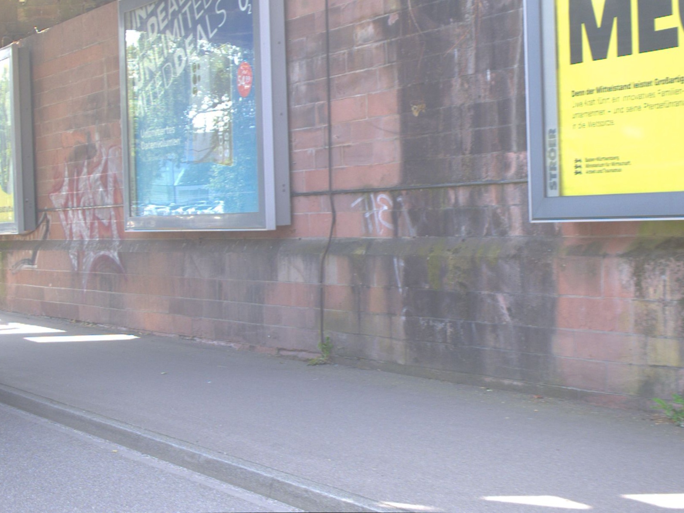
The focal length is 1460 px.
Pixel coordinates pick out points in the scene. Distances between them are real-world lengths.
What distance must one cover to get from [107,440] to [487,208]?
140 inches

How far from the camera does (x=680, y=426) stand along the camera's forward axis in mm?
9701

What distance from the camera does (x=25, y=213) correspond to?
72.5 ft

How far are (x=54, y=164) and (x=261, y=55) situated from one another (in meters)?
6.95

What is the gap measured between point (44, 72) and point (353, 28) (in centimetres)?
888

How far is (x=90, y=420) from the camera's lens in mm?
10830

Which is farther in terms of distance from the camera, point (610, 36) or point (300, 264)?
point (300, 264)

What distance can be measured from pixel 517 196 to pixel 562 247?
507mm

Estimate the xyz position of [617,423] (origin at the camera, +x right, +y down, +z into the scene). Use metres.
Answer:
(1.86, 1.12, 9.94)

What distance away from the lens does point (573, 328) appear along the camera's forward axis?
1068 centimetres

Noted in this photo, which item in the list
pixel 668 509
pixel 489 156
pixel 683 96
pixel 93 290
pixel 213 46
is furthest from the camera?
pixel 93 290

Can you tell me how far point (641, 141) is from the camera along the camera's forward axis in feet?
31.9

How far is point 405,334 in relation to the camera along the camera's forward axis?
12676mm

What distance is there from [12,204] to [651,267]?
14.1m

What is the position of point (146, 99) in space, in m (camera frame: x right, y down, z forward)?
(-2.27, -1.81, 17.01)

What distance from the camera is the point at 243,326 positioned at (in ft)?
50.5

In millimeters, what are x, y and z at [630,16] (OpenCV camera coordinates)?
(1937, -1596, 9854)

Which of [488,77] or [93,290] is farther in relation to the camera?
[93,290]

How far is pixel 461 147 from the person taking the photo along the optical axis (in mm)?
11938

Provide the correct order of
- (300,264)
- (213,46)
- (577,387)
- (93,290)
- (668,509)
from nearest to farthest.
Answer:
(668,509) → (577,387) → (300,264) → (213,46) → (93,290)

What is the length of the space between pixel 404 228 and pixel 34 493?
5.24m

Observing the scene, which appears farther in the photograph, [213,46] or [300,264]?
[213,46]

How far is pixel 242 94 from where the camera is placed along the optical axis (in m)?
14.7
